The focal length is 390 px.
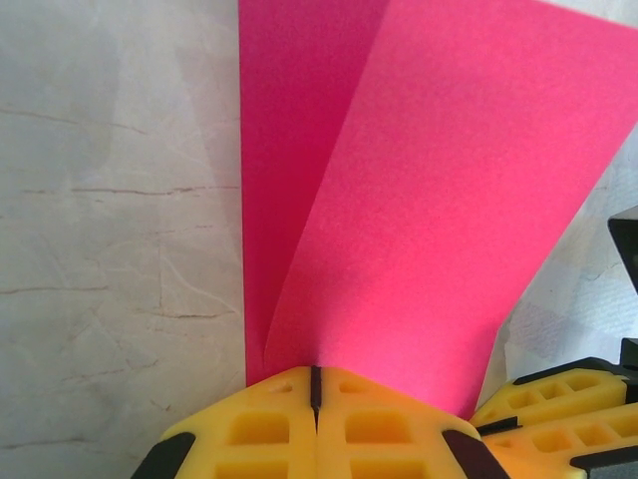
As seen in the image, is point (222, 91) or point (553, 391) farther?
point (553, 391)

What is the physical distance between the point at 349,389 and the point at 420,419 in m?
0.017

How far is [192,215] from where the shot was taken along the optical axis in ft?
0.216

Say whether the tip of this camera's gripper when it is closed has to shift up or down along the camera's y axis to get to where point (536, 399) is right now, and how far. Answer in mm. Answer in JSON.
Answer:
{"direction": "down", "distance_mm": 27}

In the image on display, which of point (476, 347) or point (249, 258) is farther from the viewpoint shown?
point (476, 347)

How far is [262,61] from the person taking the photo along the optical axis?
6.5 centimetres

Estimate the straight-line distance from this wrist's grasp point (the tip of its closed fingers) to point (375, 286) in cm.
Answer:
2.8

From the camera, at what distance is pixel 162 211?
0.206ft

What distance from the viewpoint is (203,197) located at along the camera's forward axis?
0.217 feet

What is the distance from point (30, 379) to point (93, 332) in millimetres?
10

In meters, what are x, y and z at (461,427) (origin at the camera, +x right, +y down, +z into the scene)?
(0.024, 0.031, 0.064)

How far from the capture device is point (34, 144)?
51 mm

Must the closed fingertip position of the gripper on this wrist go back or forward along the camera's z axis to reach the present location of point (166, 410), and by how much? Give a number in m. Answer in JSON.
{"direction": "back", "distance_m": 0.020}

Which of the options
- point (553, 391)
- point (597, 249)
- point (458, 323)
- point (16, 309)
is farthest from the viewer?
point (597, 249)

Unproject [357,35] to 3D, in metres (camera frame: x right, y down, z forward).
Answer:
(0.008, -0.038, 0.073)

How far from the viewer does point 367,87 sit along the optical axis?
0.078m

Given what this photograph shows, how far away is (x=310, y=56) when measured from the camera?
0.069 metres

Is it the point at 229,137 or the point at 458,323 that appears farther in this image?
the point at 458,323

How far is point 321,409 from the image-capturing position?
2.74 inches

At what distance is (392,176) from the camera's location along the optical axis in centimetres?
8.9

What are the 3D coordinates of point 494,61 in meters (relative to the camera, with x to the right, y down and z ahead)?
(0.047, -0.046, 0.099)

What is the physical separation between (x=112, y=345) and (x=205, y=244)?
0.022 m

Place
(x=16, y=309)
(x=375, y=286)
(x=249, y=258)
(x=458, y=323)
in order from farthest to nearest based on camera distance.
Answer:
1. (x=458, y=323)
2. (x=375, y=286)
3. (x=249, y=258)
4. (x=16, y=309)

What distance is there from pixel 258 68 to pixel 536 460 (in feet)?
0.451

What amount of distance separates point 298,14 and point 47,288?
5.8cm

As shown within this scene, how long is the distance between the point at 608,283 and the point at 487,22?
193 millimetres

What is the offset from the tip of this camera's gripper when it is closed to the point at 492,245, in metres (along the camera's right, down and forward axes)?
(0.057, -0.034, 0.033)
